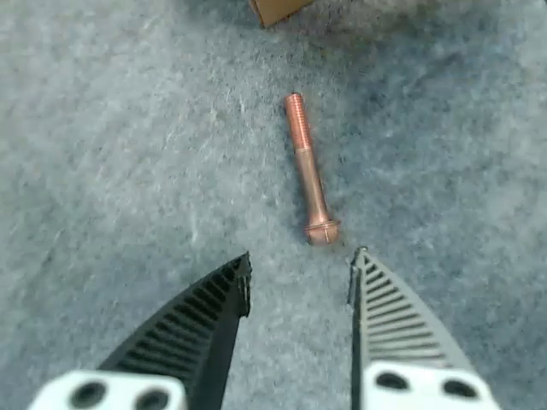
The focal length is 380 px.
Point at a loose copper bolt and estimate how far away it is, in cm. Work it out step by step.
Pixel: (309, 173)
Opposite edges: (294, 93), (325, 243)
Size in the image = sqrt((325 - 294)**2 + (243 - 93)**2) = 153 px
True size ~ 7.6 cm
Distance = focal length * true size / size in the image = 380 * 7.6 / 153 = 18.9 cm
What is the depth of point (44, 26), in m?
0.223
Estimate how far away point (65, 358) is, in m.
0.219
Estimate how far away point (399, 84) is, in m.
0.188
